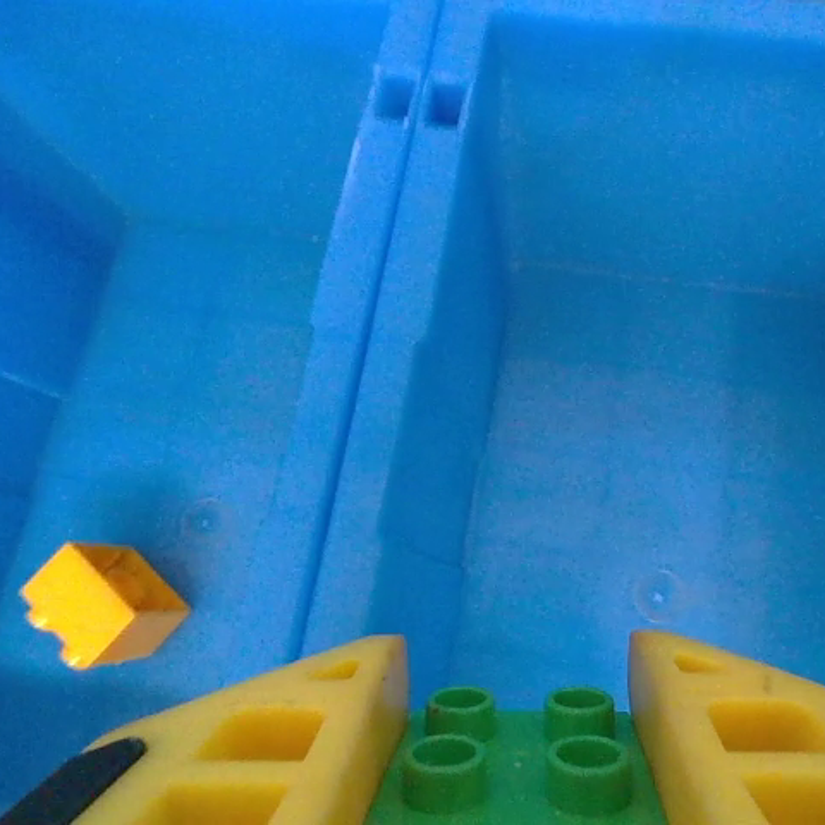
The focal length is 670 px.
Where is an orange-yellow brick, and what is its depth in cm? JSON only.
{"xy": [100, 597], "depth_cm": 18.9}
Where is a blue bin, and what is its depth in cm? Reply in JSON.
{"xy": [710, 373], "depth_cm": 23.1}
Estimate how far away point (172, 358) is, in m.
0.241
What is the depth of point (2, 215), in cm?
20.9
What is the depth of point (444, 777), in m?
0.071
